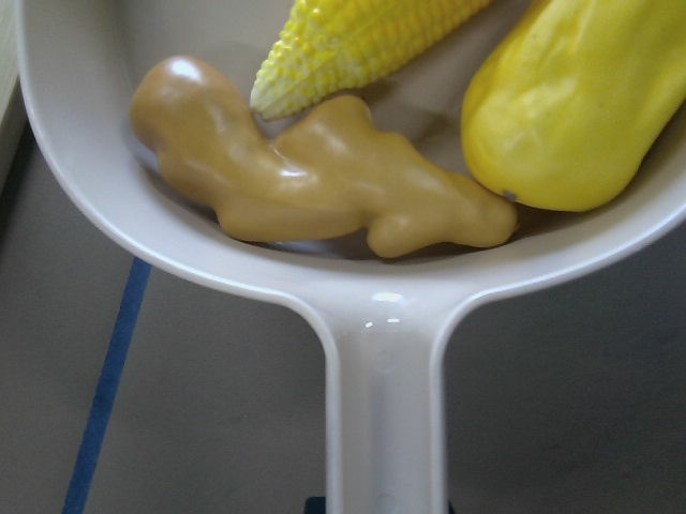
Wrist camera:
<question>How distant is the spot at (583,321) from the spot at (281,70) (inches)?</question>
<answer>Roughly 7.9 in.</answer>
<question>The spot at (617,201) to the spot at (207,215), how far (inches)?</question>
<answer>Roughly 5.1 in.</answer>
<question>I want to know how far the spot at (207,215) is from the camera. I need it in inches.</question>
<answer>Roughly 6.6 in.</answer>
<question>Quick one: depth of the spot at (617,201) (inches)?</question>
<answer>Roughly 6.0 in.</answer>
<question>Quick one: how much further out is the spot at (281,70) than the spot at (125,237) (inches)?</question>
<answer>Roughly 1.2 in.</answer>
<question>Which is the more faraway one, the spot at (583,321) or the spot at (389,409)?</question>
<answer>The spot at (583,321).</answer>
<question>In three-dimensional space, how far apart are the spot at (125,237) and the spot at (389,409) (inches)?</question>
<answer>Roughly 3.2 in.</answer>
